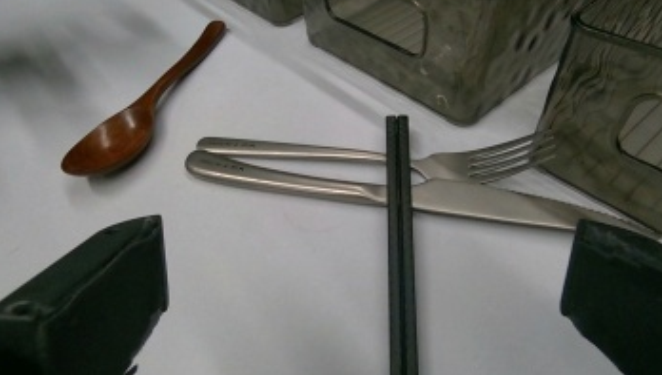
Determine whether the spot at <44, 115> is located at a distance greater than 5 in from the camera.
yes
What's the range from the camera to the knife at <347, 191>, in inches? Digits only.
8.2
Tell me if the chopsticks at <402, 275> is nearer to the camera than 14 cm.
no
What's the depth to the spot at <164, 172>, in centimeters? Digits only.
24.0
